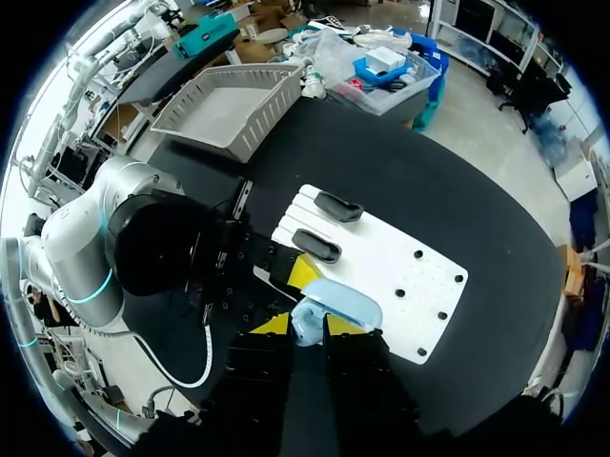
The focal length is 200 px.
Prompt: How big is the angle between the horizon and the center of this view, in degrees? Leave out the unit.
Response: 72

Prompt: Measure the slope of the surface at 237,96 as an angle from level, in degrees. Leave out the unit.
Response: 1

